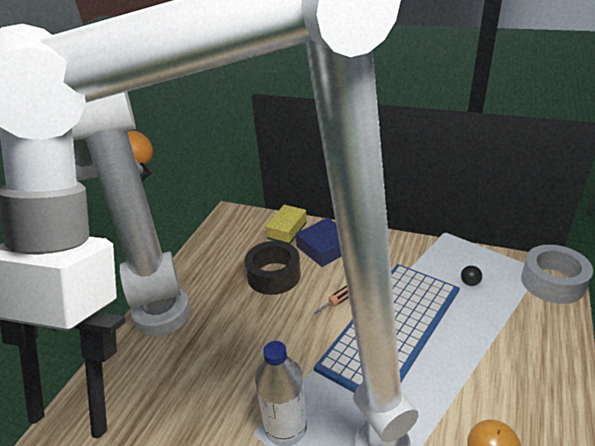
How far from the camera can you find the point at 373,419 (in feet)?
2.008

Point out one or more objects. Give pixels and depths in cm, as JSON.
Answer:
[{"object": "box", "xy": [320, 241], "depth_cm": 103.4}, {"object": "sponge", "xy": [286, 224], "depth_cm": 109.1}, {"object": "bottle", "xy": [281, 396], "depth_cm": 64.6}]

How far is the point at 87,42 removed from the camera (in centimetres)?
30.2

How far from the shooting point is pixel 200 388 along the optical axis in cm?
80.9

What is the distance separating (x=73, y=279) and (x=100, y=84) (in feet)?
0.427

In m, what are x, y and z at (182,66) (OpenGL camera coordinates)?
(-0.072, 0.098, -0.311)

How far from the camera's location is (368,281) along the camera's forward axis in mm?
451

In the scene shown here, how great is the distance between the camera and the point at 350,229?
1.359 feet

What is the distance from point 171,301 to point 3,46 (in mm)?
663

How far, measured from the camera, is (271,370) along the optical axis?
0.641m

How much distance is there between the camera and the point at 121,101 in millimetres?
708

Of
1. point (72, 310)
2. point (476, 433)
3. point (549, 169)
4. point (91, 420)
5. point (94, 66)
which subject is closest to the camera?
point (94, 66)

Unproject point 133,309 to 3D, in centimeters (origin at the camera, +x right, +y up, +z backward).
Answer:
(-30.5, -16.0, -91.6)

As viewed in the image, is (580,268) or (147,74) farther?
(580,268)

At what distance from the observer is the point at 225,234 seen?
1138 millimetres

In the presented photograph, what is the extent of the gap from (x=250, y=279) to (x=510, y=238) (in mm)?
743

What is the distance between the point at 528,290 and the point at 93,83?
868 millimetres
